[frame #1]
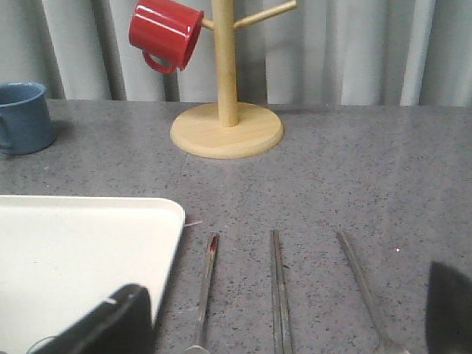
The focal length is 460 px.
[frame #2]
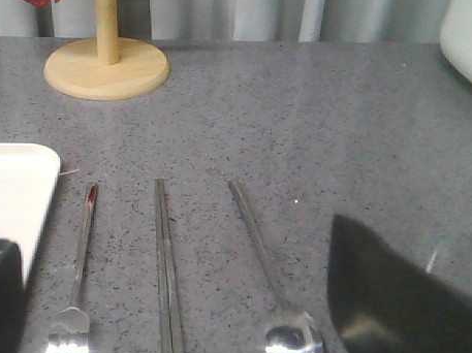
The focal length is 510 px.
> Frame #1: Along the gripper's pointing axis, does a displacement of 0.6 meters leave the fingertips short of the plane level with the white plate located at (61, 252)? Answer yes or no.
no
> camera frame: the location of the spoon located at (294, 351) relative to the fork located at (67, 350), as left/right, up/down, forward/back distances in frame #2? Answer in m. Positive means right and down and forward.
[0.137, 0.004, 0.008]
